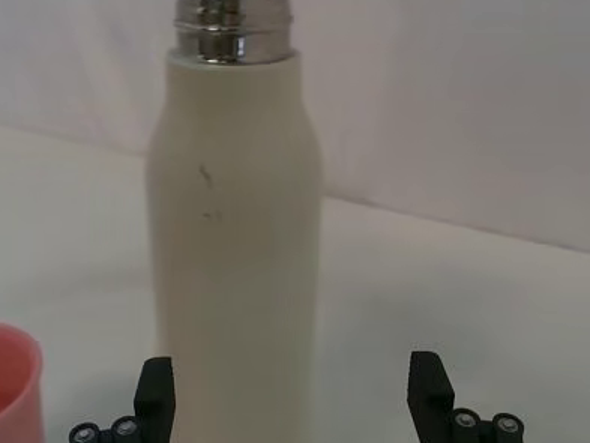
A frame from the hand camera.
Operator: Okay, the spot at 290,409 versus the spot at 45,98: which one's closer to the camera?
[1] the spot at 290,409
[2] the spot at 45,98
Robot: [1]
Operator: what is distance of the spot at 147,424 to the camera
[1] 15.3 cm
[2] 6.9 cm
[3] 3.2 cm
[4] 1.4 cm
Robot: [1]
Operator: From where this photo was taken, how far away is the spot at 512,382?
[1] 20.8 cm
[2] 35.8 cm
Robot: [2]
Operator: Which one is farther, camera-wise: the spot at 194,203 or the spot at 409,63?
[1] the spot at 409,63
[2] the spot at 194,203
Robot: [1]
